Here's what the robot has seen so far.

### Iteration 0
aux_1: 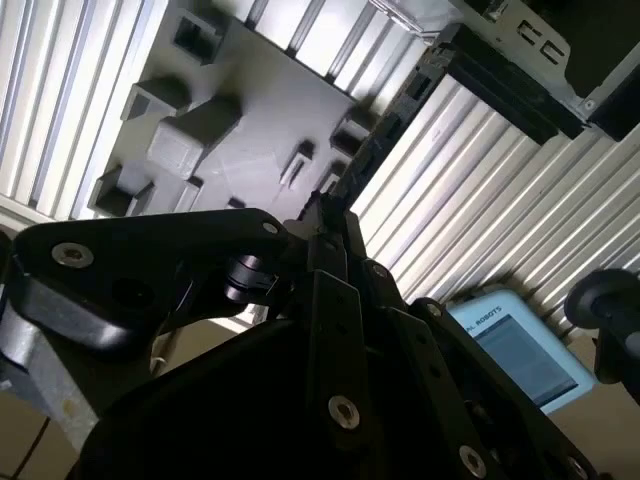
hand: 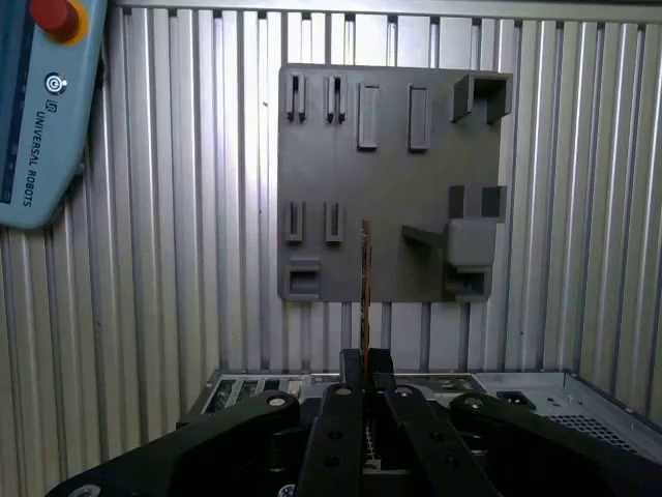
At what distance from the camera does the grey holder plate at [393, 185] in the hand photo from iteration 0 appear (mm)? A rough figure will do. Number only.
379

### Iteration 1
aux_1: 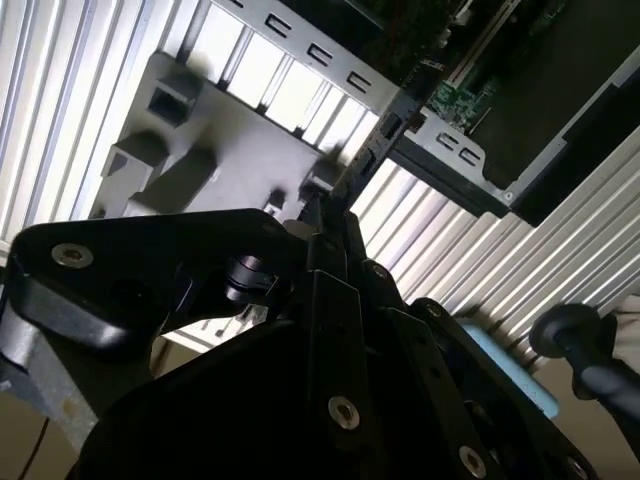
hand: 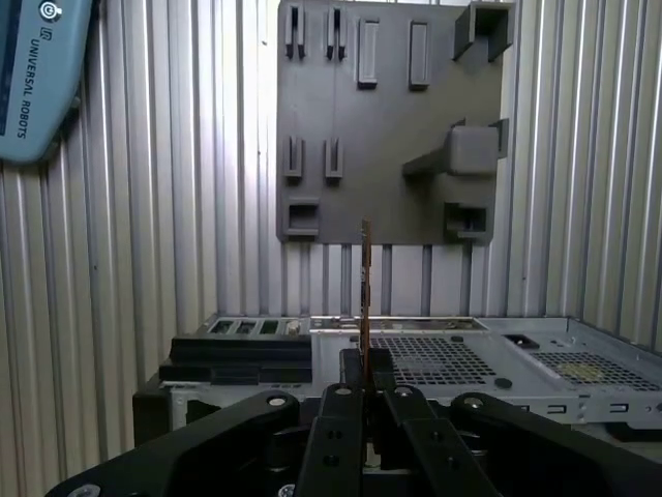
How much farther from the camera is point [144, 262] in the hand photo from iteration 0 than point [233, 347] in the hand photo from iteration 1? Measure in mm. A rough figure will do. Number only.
125
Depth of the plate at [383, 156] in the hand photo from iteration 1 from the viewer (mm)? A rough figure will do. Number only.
376
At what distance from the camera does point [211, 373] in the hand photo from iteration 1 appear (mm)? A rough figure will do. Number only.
240
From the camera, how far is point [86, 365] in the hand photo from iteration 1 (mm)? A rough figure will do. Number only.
391
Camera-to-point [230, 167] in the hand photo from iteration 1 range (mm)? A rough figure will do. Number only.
378
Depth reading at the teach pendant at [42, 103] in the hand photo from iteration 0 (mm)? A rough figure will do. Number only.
328
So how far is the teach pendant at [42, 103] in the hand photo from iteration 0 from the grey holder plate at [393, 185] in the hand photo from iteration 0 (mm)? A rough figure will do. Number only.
303
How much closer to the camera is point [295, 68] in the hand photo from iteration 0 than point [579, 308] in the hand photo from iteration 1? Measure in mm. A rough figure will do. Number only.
57
